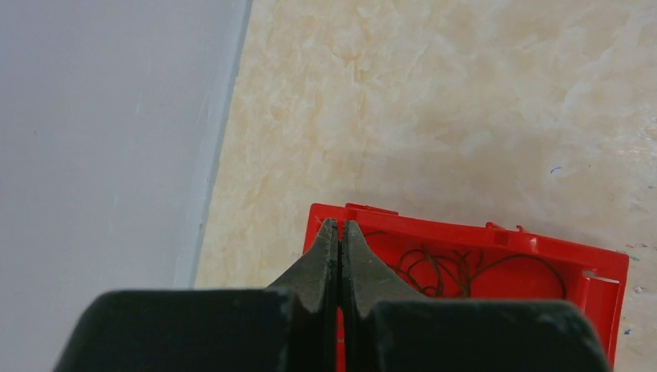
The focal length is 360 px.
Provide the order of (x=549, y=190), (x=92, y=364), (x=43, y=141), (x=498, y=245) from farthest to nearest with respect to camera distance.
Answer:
(x=43, y=141), (x=549, y=190), (x=498, y=245), (x=92, y=364)

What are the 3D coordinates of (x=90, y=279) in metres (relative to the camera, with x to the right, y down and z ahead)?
(-0.243, 0.096, 0.369)

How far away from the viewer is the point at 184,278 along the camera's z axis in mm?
441

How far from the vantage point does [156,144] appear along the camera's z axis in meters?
0.402

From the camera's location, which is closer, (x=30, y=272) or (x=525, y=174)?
(x=525, y=174)

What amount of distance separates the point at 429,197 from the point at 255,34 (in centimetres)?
29.3

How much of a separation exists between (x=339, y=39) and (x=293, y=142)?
0.112 metres

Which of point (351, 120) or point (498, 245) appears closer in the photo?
point (498, 245)

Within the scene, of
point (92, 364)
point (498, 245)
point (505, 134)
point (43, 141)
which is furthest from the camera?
point (43, 141)

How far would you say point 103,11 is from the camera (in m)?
0.341

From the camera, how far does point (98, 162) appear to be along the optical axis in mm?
359

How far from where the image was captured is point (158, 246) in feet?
1.384

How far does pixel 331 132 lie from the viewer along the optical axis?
342 millimetres

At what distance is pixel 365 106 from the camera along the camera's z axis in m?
0.323

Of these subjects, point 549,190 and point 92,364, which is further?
point 549,190

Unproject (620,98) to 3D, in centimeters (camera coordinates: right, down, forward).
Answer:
(18.5, -5.5, 21.4)

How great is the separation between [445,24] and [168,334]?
31.6 centimetres

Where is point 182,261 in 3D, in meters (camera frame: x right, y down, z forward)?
(-0.179, 0.093, 0.444)

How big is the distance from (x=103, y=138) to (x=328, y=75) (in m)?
0.232

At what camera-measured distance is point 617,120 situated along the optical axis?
214 mm

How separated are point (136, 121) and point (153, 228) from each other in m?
0.121

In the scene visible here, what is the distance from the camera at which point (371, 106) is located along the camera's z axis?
12.58 inches

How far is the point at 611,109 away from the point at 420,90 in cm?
13.3
